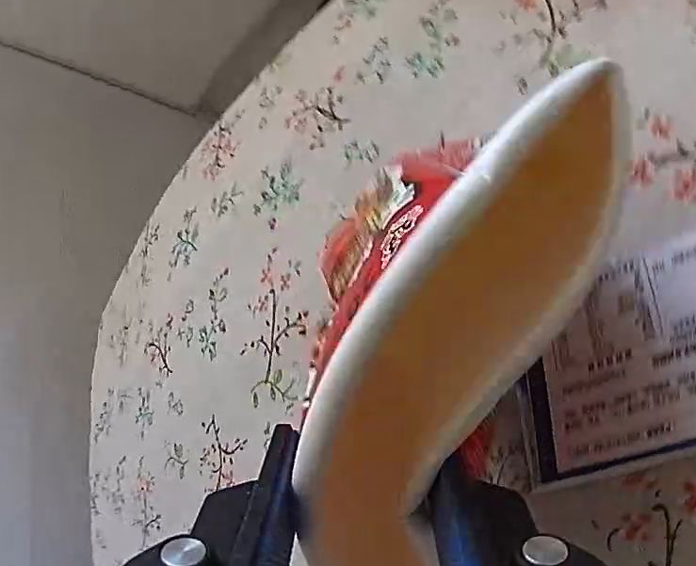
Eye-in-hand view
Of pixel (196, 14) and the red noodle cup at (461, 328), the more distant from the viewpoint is pixel (196, 14).
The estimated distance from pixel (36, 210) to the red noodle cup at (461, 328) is 76.8 cm.
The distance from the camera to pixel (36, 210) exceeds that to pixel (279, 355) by 42.5 cm.
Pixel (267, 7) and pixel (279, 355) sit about 76.6 cm from each other.
